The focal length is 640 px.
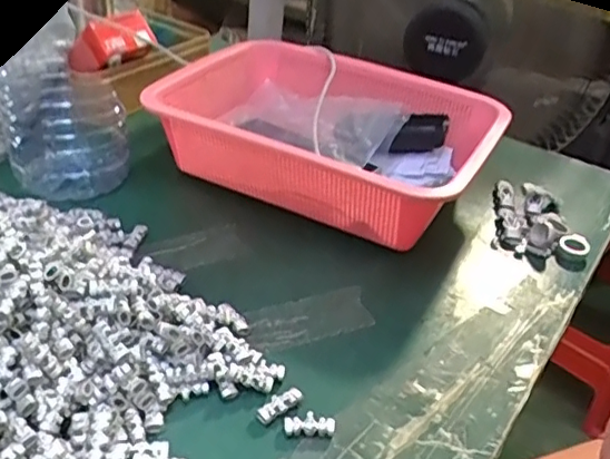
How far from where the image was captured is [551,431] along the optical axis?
51.05 inches

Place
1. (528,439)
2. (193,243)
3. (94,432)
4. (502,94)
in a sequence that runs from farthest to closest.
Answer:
(528,439) → (502,94) → (193,243) → (94,432)

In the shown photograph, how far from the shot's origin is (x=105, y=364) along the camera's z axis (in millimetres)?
379

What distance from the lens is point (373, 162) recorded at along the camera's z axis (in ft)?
1.96

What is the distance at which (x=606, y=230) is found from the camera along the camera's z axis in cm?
59.9

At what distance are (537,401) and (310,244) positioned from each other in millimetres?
954

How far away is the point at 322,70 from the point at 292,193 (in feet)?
0.55

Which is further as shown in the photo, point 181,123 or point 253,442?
point 181,123

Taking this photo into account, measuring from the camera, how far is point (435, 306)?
486 mm

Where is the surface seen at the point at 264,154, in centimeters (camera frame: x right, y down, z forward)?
(-3.3, -6.2, 52.5)

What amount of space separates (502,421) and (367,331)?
108mm

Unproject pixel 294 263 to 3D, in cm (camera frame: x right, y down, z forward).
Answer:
(-0.9, 2.7, 51.4)

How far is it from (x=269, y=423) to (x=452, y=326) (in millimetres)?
160

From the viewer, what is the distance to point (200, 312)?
43.1 cm

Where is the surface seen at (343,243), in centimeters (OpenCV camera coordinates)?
(3.3, 1.2, 54.5)

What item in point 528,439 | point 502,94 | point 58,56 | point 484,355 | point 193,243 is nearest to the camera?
point 484,355

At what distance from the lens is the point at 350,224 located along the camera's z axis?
53.3cm

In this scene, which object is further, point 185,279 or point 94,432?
point 185,279

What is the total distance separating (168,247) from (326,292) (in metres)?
0.14

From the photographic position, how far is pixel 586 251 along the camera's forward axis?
549mm

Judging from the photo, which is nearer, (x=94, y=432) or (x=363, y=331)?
(x=94, y=432)

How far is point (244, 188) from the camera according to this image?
573mm
